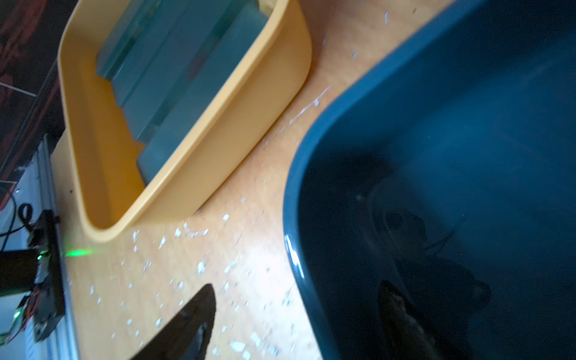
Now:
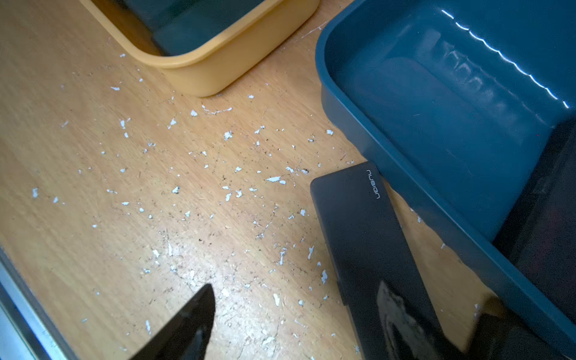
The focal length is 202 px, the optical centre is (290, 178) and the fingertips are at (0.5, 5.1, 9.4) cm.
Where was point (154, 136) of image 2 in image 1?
[150, 254]
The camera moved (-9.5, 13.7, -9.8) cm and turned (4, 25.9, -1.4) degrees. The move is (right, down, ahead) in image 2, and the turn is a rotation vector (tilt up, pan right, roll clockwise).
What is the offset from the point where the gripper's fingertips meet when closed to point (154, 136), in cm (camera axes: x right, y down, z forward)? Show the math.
Same point in image 1: (150, 254)
Lens distortion: small
Corrected for the turn = (150, 254) rotated by (-4, -25.9, 1.4) degrees = (-88, 324)
Disparity in x = -88 - 154 = -242 px
Pixels from centre = -88 - 290 = -378 px
Depth = (focal length × move right - pixels from centre × move ahead) / disparity = (202 × (-9.5) - (-378) × (-9.8)) / (-242) = (-1919 - 3704.4) / (-242) = -5623.4 / (-242) = 23.2 cm
Right of the camera ≈ -15.7 cm
Down from the camera ≈ -4.5 cm
Offset = (right, down, depth) - fingertips = (-15.7, -4.5, 23.2) - (0.5, 5.1, 9.4) = (-16.2, -9.6, 13.8) cm
Would closing now pinch that exact spot? no
